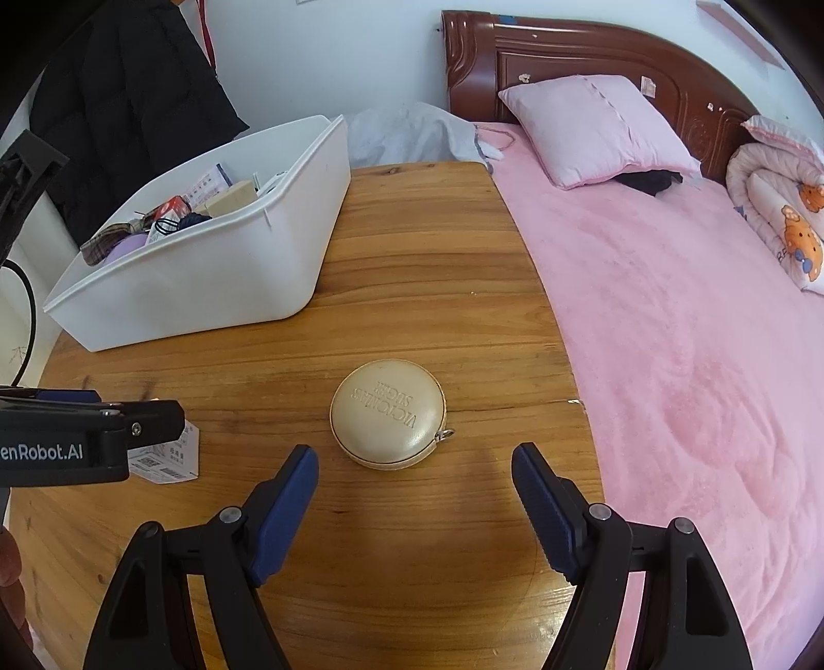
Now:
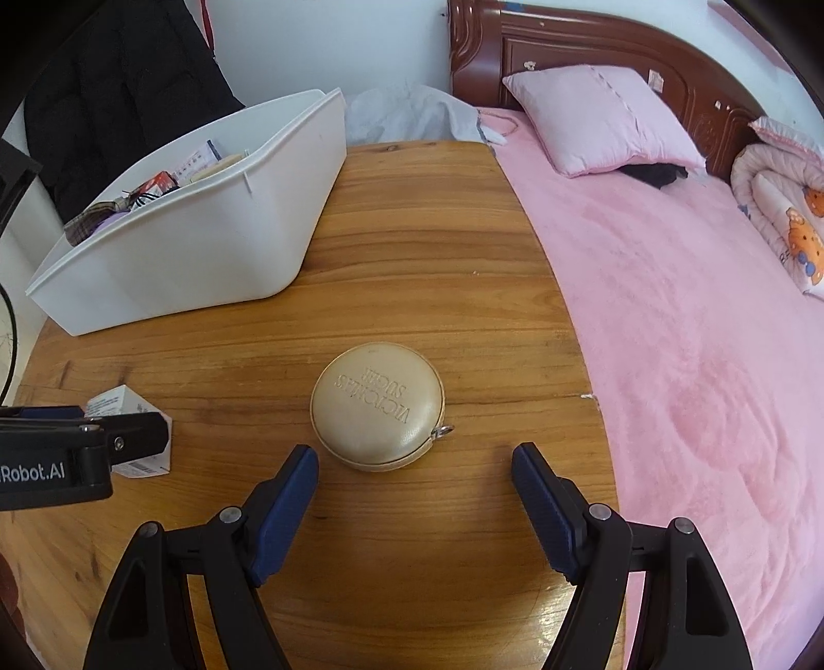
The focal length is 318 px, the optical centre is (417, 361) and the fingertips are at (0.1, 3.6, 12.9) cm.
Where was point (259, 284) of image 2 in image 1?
[275, 307]
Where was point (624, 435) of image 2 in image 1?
[619, 437]
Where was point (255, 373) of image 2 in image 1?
[276, 388]
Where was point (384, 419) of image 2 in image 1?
[394, 425]
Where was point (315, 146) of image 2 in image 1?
[323, 176]
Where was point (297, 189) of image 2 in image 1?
[309, 219]
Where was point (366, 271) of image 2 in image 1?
[373, 293]
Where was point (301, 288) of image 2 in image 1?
[314, 309]
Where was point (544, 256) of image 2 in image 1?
[536, 275]
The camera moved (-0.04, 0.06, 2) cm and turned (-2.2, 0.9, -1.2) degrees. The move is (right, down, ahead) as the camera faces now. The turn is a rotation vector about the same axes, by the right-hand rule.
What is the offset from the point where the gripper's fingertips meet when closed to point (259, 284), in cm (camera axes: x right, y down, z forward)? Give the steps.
Same point in image 1: (275, 307)
Lens distortion: too large to triangulate
Depth by eye ≈ 15.6 cm
Right of the camera ≈ -8.7 cm
Down from the camera ≈ -4.3 cm
Offset = (right, down, depth) - fingertips = (-8.7, -4.3, 15.6) - (0.1, 3.6, 12.9) = (-8.8, -7.9, 2.7) cm
Would closing now pinch that exact spot? no
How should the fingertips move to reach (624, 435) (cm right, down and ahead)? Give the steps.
Same point in image 1: (619, 437)
Lens distortion: too large to triangulate
Depth by eye ≈ 22.9 cm
Right of the camera ≈ 18.1 cm
Down from the camera ≈ 6.4 cm
Offset = (right, down, depth) - fingertips = (18.1, 6.4, 22.9) - (0.1, 3.6, 12.9) = (18.0, 2.8, 10.0) cm
Would closing now pinch that exact spot? no
